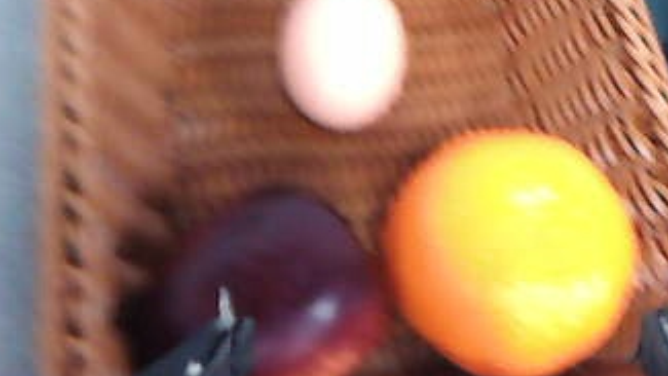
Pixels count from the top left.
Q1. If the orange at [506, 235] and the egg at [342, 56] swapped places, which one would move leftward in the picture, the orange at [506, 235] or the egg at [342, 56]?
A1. The orange.

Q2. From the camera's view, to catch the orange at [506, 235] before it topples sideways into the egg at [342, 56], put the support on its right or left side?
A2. Left.

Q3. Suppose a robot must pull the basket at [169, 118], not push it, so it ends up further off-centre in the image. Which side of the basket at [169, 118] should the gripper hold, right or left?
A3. Left.

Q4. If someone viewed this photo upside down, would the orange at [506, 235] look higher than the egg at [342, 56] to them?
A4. Yes.

